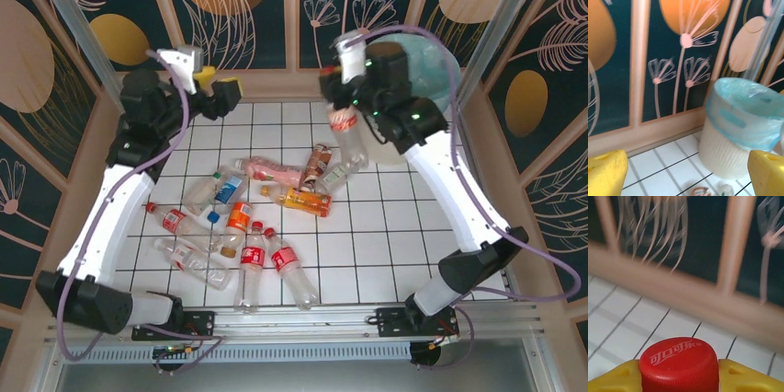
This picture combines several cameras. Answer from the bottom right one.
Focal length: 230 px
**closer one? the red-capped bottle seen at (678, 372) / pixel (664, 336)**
the red-capped bottle seen at (678, 372)

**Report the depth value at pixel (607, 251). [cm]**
69.8 cm

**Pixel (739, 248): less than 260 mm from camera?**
no

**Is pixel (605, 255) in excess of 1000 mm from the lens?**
no

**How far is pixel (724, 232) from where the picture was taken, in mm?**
470 mm

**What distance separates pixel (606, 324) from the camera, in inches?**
25.0 in

